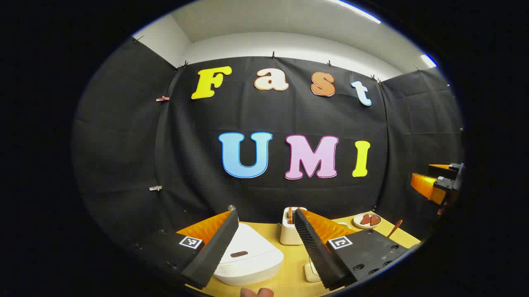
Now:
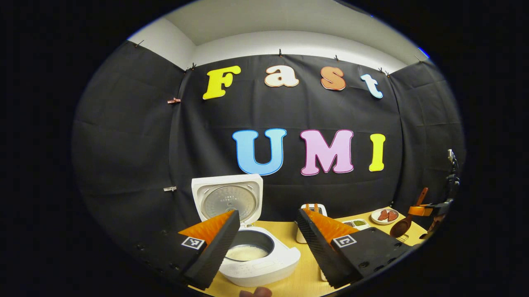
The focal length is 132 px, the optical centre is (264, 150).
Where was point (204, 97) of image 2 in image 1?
[193, 97]
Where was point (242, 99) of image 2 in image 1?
[230, 101]
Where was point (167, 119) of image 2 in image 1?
[155, 117]
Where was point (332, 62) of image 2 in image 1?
[325, 67]
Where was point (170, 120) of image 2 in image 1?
[158, 119]
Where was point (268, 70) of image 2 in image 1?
[258, 72]
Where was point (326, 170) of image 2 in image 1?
[310, 175]
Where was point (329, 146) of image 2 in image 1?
[313, 151]
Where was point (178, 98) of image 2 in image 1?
[167, 96]
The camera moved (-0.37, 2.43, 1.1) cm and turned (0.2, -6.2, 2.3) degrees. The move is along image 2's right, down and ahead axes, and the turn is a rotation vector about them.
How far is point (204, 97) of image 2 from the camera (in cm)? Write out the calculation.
Match in image 1: (193, 97)
Lens distortion: too large to triangulate
Depth ~ 83.7 cm
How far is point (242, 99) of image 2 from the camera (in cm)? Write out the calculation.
Match in image 1: (230, 101)
Lens distortion: too large to triangulate
Depth ~ 81.1 cm
